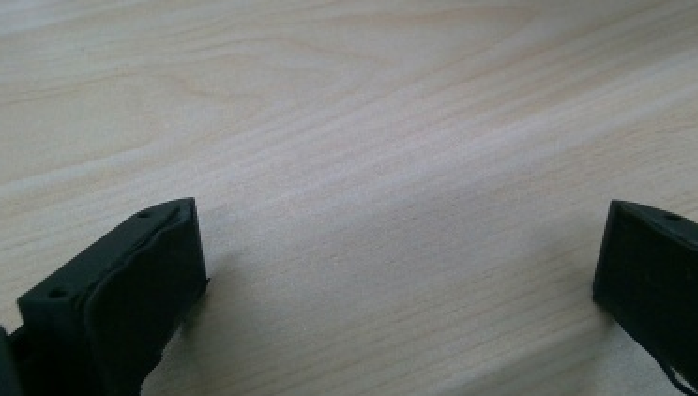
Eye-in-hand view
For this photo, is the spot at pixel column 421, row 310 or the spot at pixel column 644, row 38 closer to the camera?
the spot at pixel column 421, row 310
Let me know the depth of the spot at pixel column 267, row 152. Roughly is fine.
114 millimeters
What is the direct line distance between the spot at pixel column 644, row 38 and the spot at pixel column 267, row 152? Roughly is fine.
128 millimeters
